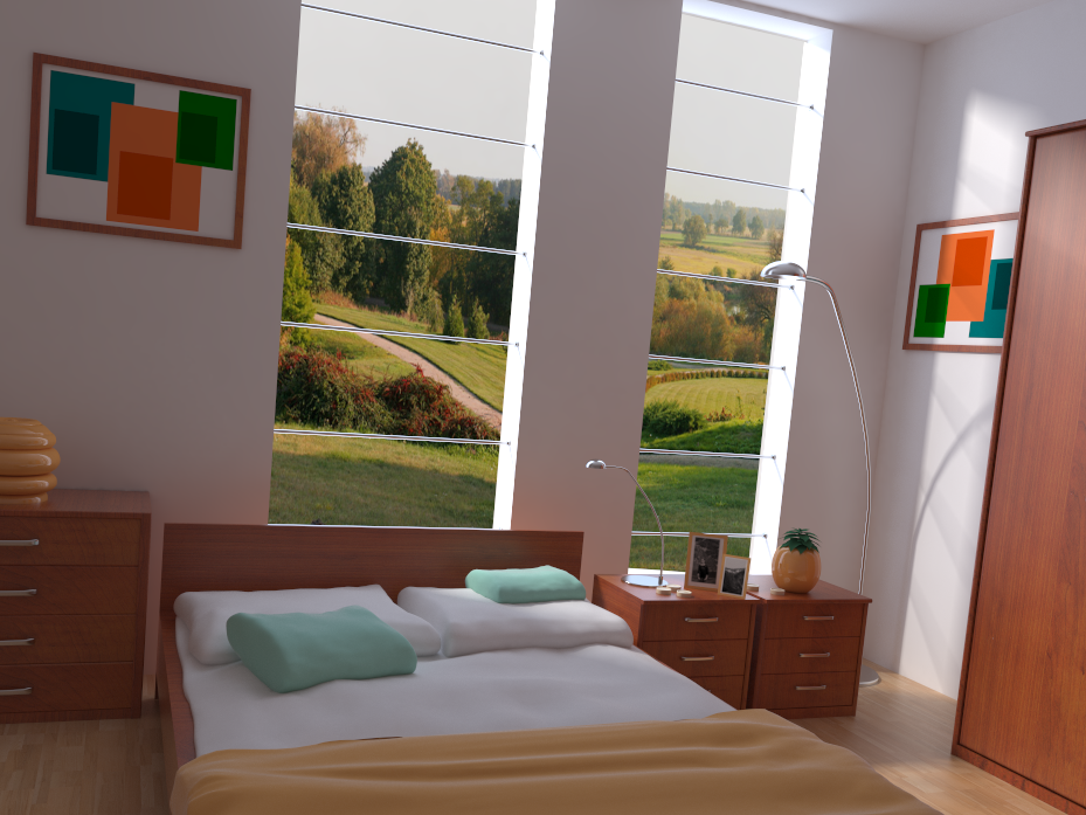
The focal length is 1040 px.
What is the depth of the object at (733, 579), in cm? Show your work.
Opposite edges: (737, 556), (732, 595)
Actual size ≈ 13.2 cm
Size in pixels = √((737 - 732)² + (595 - 556)²) = 39 px
Distance = focal length · actual size / size in pixels = 1040 · 13.2 / 39 = 352.0 cm
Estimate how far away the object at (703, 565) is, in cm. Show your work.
Opposite edges: (708, 534), (702, 589)
Actual size ≈ 19.0 cm
Size in pixels = √((708 - 702)² + (589 - 534)²) = 55 px
Distance = focal length · actual size / size in pixels = 1040 · 19.0 / 55 = 359.3 cm
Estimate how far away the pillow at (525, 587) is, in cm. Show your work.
Opposite edges: (467, 588), (580, 581)
Actual size ≈ 37.1 cm
Size in pixels = √((580 - 467)² + (588 - 581)²) = 113 px
Distance = focal length · actual size / size in pixels = 1040 · 37.1 / 113 = 341.5 cm
